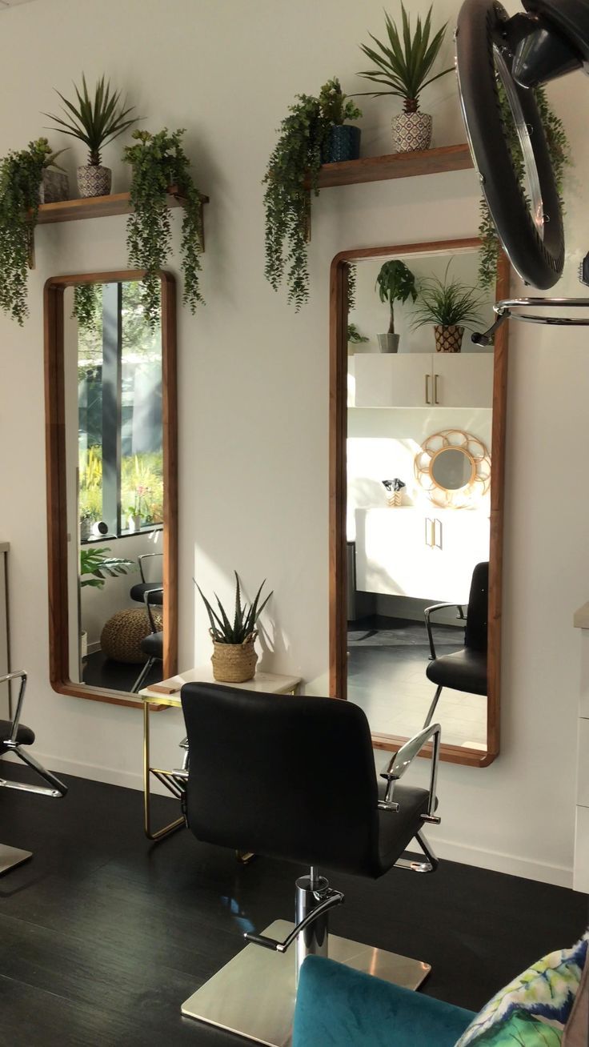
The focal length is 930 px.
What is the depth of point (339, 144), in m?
2.941
